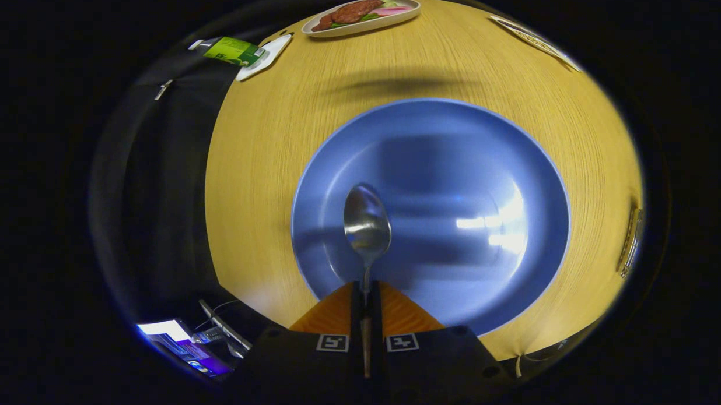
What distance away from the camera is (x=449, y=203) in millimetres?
128

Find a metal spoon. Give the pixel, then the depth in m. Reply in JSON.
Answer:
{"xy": [367, 225], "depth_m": 0.143}

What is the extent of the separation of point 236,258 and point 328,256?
0.218 metres

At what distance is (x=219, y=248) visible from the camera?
0.299 meters

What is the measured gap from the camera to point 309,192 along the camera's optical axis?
15.3 cm

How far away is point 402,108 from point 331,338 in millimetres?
154

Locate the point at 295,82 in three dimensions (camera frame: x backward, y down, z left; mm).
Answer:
(-200, -188, 90)

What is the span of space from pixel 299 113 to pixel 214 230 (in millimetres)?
310

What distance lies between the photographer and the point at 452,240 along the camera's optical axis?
0.128 meters

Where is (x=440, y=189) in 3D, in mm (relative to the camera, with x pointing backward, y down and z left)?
(-130, -11, -58)

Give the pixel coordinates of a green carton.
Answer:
(233, 50)

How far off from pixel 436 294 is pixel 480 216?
0.082 meters

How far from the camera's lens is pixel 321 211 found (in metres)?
0.162

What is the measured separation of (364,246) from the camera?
143mm

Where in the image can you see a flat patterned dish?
(535,39)

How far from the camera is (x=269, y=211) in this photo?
8.52 inches

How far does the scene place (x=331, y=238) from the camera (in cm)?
16.4

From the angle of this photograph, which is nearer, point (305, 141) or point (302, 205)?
point (302, 205)

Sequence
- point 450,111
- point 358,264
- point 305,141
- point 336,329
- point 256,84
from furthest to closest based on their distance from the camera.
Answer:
point 256,84, point 305,141, point 358,264, point 450,111, point 336,329

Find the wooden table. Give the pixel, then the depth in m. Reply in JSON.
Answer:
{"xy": [263, 168], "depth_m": 0.220}

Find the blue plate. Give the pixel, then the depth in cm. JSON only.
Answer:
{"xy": [503, 168], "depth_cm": 10.4}

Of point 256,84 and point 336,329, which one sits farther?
point 256,84
